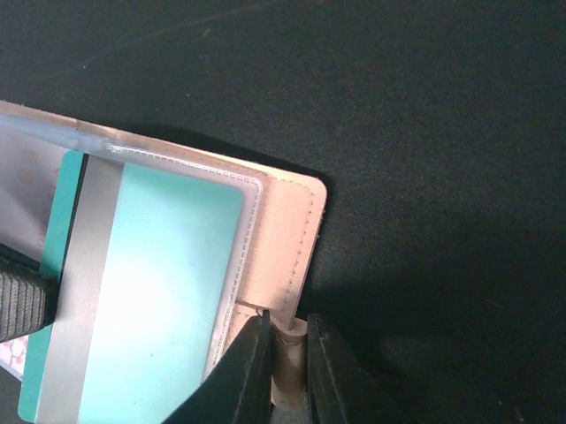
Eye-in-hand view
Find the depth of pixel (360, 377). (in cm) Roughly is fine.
6 cm.
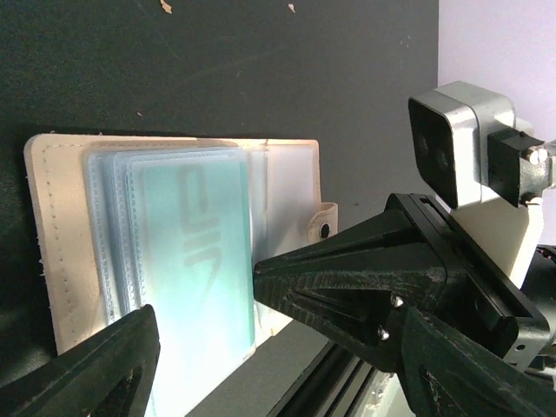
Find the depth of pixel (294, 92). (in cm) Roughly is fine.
20 cm.
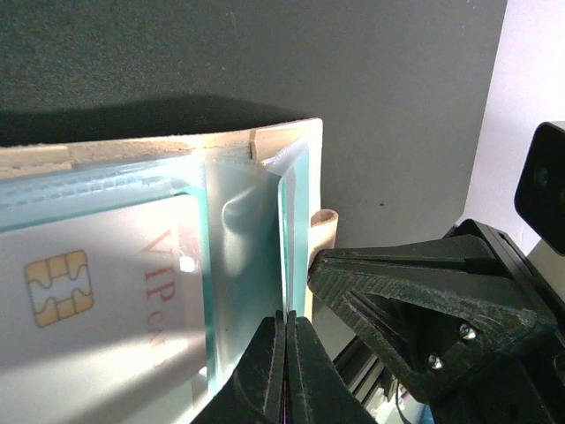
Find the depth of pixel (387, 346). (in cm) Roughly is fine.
15 cm.
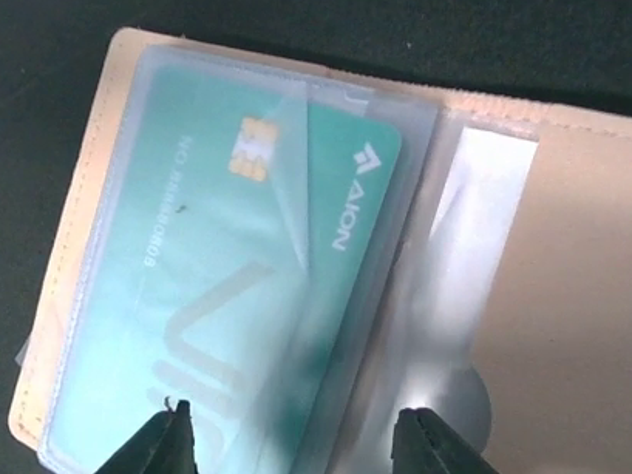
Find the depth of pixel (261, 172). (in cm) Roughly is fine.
11 cm.
